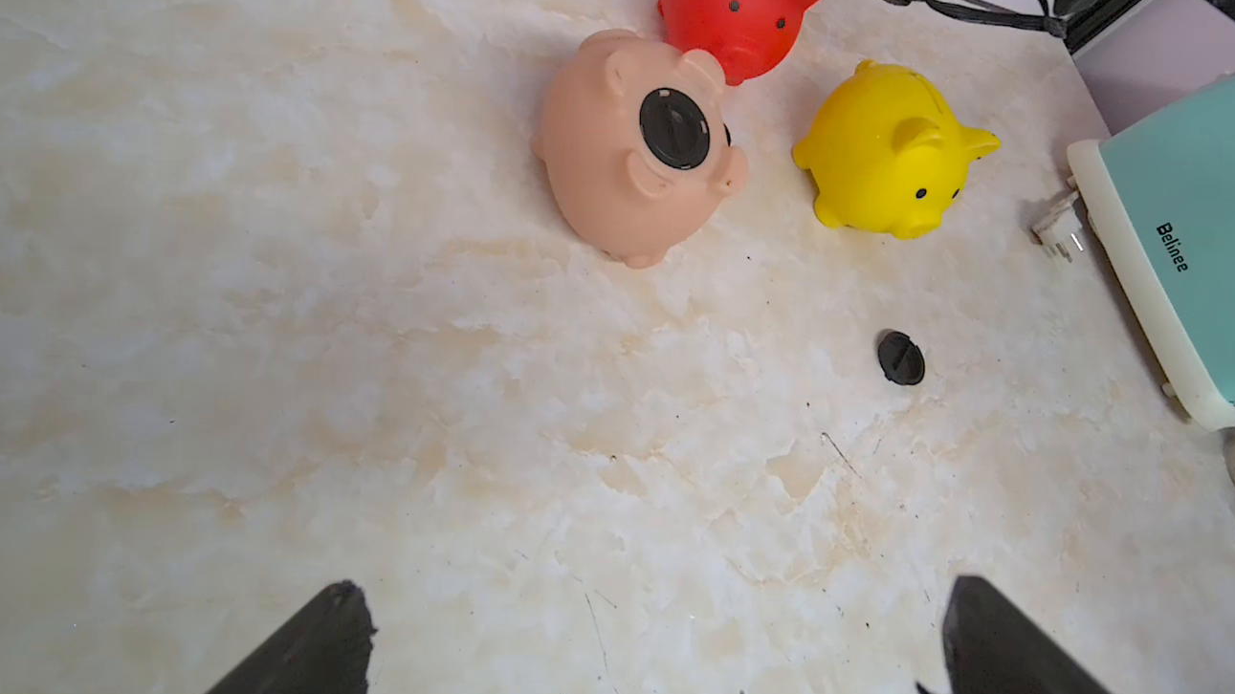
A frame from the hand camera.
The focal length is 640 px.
Prompt: Turn this picture upside down. Is the peach-pink piggy bank seen at (633, 142) then on the left or right of the yellow piggy bank seen at (888, 150)?
Response: right

Prompt: Which direction, left or right as seen by the camera, moves the peach-pink piggy bank seen at (633, 142) horizontally farther from the yellow piggy bank seen at (888, 150)?
Response: left

